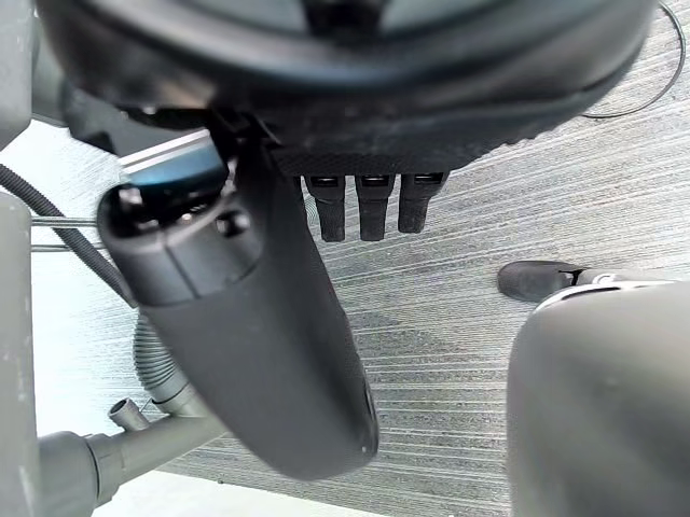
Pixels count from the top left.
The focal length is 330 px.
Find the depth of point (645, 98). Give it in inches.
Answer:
I'd estimate 18.7 inches.
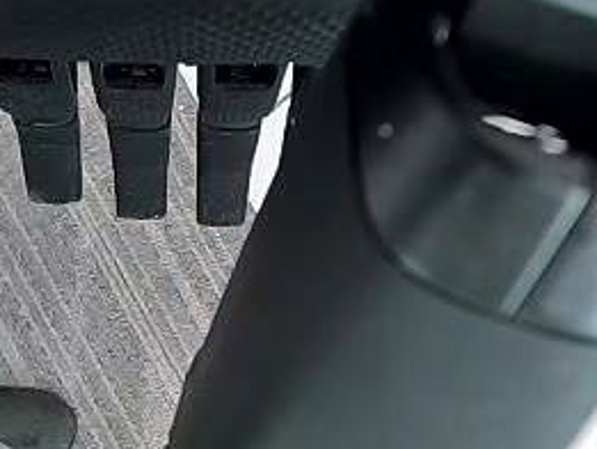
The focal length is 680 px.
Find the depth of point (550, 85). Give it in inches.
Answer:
I'd estimate 2.0 inches.
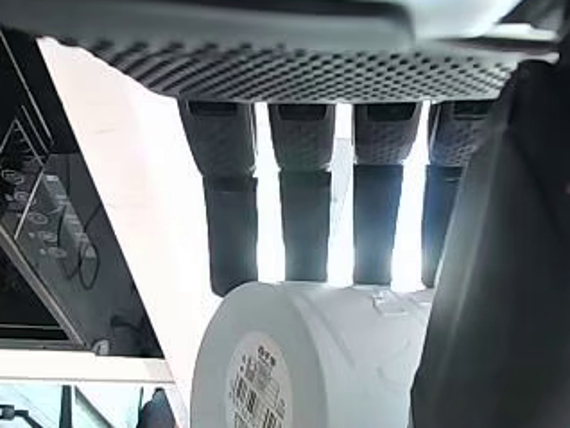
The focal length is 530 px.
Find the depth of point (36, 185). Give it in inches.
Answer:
I'd estimate 18.9 inches.
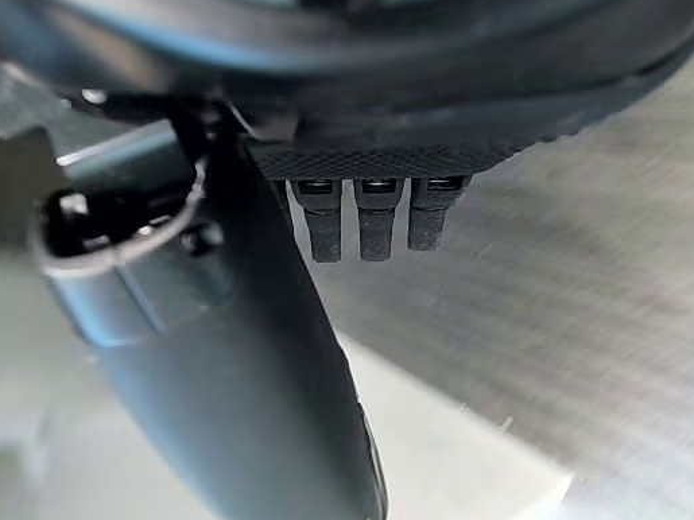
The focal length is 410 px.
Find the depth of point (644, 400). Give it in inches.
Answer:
I'd estimate 20.2 inches.
